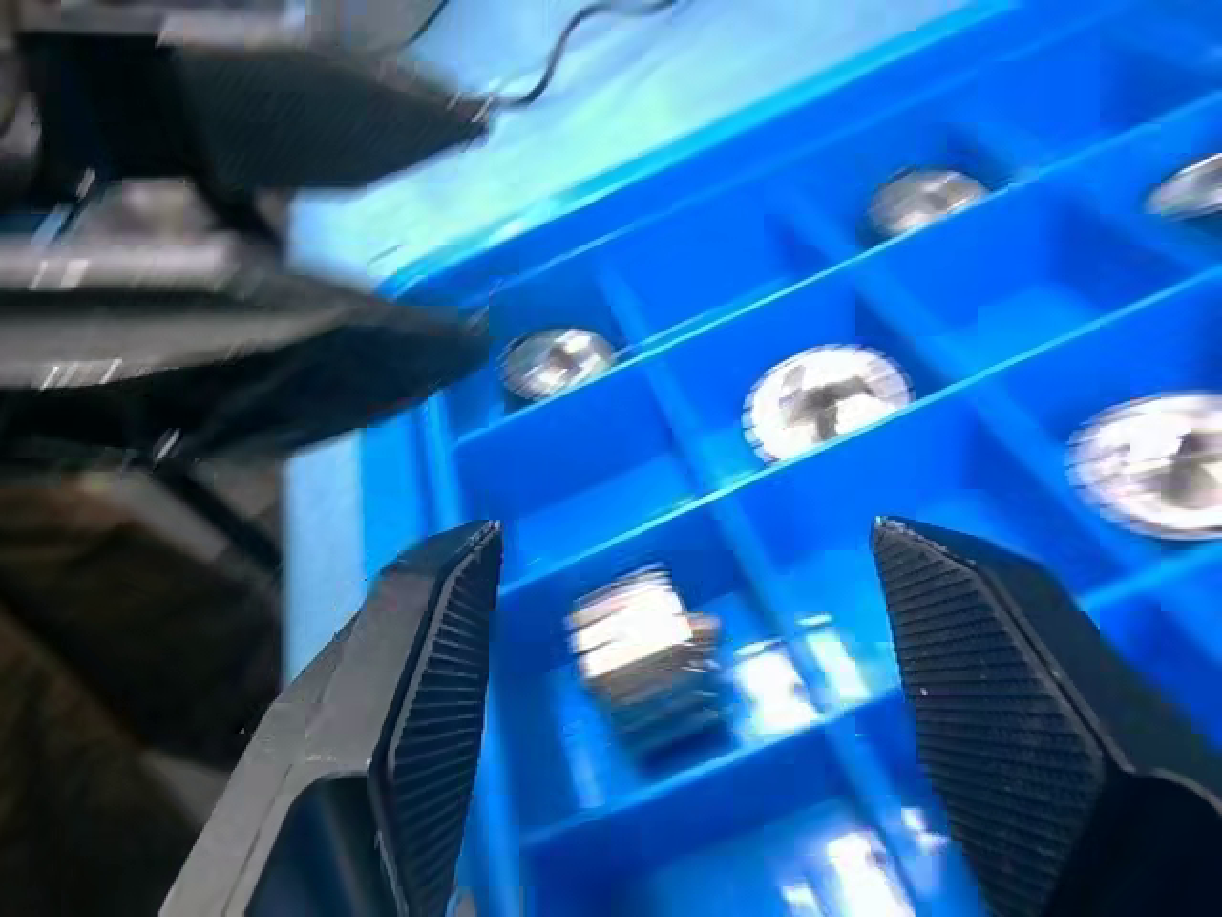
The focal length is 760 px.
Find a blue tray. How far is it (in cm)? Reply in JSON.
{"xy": [1051, 304], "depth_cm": 19.4}
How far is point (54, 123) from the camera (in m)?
0.110
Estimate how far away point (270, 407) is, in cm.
8.2
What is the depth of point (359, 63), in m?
0.118
